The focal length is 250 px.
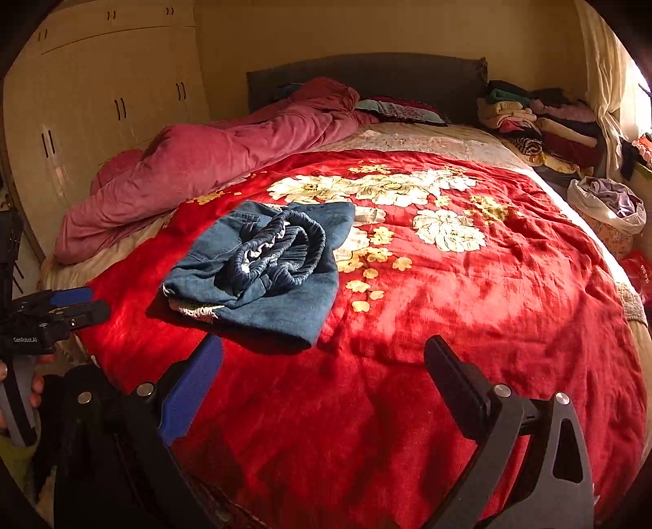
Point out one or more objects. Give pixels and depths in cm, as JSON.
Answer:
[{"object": "elastic waistband", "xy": [281, 252], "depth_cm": 24.3}]

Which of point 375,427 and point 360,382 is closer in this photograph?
point 375,427

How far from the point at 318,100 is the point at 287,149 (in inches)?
31.97

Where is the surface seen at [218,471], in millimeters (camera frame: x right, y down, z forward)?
(-82, 159, 134)

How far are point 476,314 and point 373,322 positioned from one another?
0.102 meters

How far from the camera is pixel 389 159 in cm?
61.5

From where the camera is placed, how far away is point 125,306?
0.895 feet

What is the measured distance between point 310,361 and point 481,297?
179mm

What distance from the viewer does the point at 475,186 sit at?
43.7 centimetres

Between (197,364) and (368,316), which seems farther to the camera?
(368,316)

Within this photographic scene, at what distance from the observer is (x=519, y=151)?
3.387 ft

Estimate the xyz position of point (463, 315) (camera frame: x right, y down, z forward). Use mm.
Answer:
(131, 44, 204)

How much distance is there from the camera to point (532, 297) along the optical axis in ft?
0.659

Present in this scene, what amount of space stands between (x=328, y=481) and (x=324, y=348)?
11.1 centimetres

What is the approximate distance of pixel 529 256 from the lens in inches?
9.53

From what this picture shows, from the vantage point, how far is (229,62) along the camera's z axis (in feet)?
6.081

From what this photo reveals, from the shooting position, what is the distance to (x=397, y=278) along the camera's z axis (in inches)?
10.07

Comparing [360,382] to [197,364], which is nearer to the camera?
[197,364]
